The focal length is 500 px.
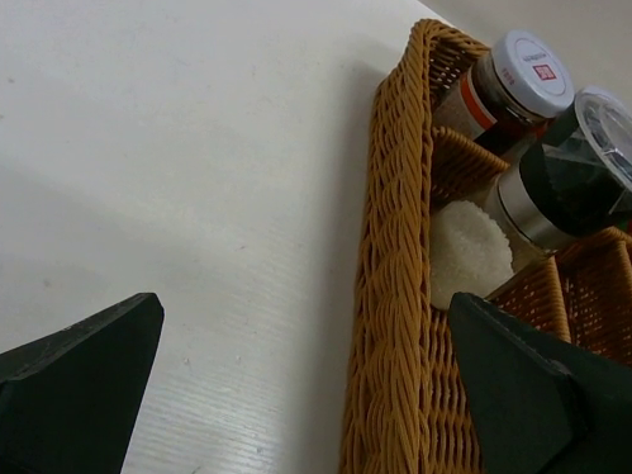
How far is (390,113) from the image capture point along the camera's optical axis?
1.112 feet

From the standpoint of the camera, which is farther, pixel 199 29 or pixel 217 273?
pixel 199 29

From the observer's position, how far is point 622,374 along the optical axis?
81 mm

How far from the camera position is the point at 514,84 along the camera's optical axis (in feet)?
0.975

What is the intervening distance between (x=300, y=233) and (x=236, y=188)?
4.5 centimetres

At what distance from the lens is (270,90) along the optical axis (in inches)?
13.17

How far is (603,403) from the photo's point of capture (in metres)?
0.068

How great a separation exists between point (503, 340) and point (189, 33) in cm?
29.3

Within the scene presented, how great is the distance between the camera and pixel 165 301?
22.8cm

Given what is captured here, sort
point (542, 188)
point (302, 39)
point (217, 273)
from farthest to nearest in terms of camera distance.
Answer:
1. point (302, 39)
2. point (217, 273)
3. point (542, 188)

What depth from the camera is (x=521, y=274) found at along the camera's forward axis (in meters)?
0.264

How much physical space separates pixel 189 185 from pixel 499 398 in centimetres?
20.2

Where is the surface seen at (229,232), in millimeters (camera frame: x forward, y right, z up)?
(264, -46, 2)

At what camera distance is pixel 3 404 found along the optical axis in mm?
77

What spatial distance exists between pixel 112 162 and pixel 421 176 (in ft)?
0.524

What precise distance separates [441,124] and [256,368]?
210mm

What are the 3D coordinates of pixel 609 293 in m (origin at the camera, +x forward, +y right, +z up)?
(0.340, 0.205, -0.039)

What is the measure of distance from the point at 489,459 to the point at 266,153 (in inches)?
8.97

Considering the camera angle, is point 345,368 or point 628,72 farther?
point 628,72

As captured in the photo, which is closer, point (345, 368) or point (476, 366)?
point (476, 366)

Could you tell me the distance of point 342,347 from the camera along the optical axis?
0.861 feet

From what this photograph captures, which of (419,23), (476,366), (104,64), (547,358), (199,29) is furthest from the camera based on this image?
(419,23)

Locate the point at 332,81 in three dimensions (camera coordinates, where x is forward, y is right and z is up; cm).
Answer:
(37.4, 1.2, 11.6)
